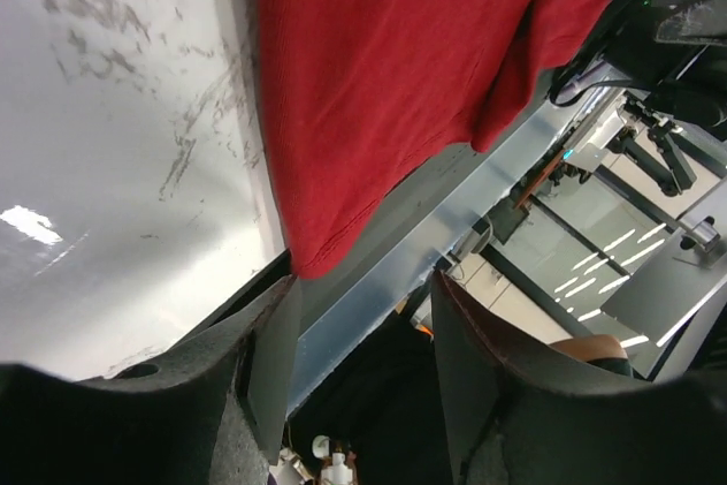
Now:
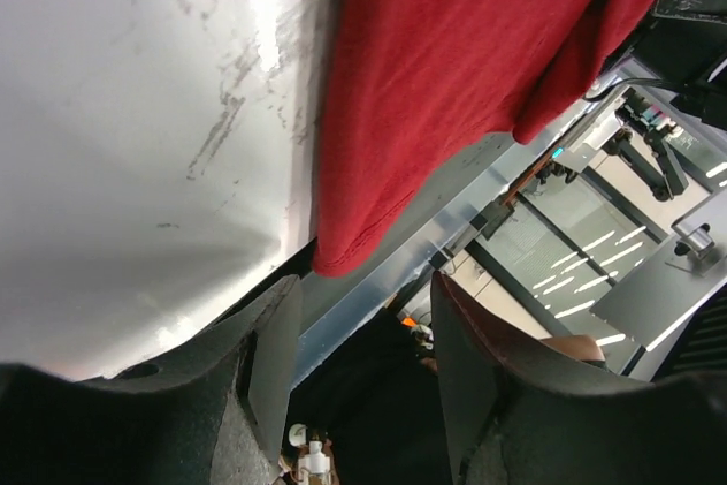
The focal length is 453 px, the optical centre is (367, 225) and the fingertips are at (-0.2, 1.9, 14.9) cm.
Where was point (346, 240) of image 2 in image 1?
[313, 246]
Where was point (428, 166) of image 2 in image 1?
[385, 178]
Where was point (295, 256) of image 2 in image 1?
[275, 260]
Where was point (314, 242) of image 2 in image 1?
[288, 248]
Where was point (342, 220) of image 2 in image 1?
[302, 229]
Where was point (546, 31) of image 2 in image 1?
[480, 55]
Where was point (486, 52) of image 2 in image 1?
[417, 80]
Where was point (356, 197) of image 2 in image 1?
[312, 209]
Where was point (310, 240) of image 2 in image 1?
[286, 246]
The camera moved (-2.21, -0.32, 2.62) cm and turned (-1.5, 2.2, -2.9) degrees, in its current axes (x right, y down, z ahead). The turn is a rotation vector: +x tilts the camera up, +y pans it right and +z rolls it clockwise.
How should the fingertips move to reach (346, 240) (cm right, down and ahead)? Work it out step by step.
Same point in image 1: (313, 246)
Lens distortion: small
Without the rotation = (313, 246) rotated by (1.5, -2.2, 2.9) degrees = (295, 231)
Parallax in x = 295 - 346 = -51 px
Pixels from centre = 295 - 367 = -72 px
Depth = (focal length * move right - pixels from centre * move ahead) / parallax = (453 * (-2.21) - (-72) * 2.62) / (-51) = (-1001.13 - (-188.64)) / (-51) = -812.49 / (-51) = 15.9 cm
Right of the camera = (x - centre x) * depth / focal length = (346 - 367) * 15.9 / 453 = -0.7 cm
Down from the camera = (y - centre y) * depth / focal length = (240 - 225) * 15.9 / 453 = 0.5 cm
Offset = (right, down, depth) - fingertips = (-0.7, 0.5, 15.9) - (-0.2, 1.9, 14.9) = (-0.5, -1.4, 1.0) cm
Between the fingers? no
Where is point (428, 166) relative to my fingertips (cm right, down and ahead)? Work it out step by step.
Same point in image 1: (385, 178)
Lens distortion: small
Without the rotation = (385, 178) rotated by (1.5, -2.2, 2.9) degrees = (370, 167)
Parallax in x = 370 - 428 = -58 px
Pixels from centre = 370 - 367 = 3 px
Depth = (focal length * move right - pixels from centre * move ahead) / parallax = (453 * (-2.21) - 3 * 2.62) / (-58) = (-1001.13 - 7.86) / (-58) = -1008.99 / (-58) = 17.4 cm
Right of the camera = (x - centre x) * depth / focal length = (428 - 367) * 17.4 / 453 = 2.3 cm
Down from the camera = (y - centre y) * depth / focal length = (166 - 225) * 17.4 / 453 = -2.3 cm
Offset = (right, down, depth) - fingertips = (2.3, -2.3, 17.4) - (-0.2, 1.9, 14.9) = (2.5, -4.2, 2.5) cm
Between the fingers? no
